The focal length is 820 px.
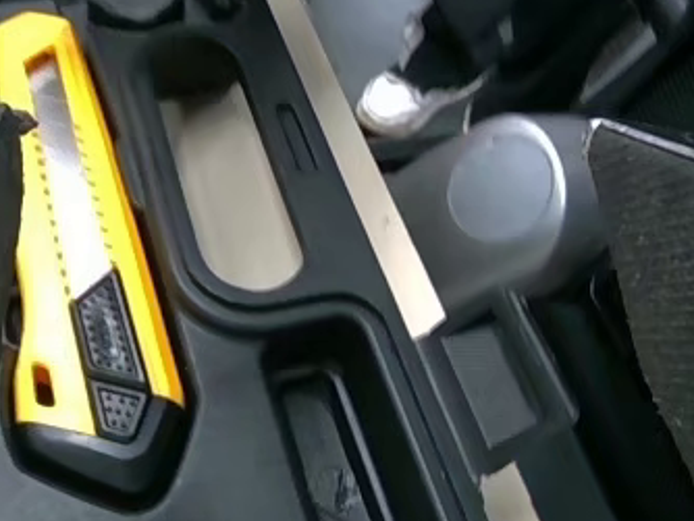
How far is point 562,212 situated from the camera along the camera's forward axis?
1.266 feet

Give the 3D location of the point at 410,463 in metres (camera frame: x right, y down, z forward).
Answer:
(0.013, 0.045, 0.185)

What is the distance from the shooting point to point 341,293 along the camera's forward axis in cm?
20.6

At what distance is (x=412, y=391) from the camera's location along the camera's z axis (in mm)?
193

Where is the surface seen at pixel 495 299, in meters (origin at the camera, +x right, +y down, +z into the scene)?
(0.033, 0.009, 0.188)

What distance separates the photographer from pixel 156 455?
0.587 ft

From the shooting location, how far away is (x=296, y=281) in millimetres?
206

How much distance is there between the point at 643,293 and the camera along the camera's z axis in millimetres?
94

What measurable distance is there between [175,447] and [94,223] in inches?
2.38

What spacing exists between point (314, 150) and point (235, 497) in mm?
101

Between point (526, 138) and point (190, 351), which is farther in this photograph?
point (526, 138)

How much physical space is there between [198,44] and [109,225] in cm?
7.4

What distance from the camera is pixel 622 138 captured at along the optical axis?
0.10 metres

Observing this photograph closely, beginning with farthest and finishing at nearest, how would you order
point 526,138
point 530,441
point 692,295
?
point 526,138 → point 530,441 → point 692,295

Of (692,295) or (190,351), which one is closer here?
(692,295)

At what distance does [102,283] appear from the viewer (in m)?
0.19

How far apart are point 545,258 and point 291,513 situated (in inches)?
9.70

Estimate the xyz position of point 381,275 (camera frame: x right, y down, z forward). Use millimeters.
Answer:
(8, 3, 212)

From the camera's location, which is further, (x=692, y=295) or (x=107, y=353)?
(x=107, y=353)

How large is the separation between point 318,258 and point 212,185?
1.85 inches

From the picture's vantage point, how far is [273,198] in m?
0.24

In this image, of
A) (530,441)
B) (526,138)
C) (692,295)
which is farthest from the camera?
(526,138)
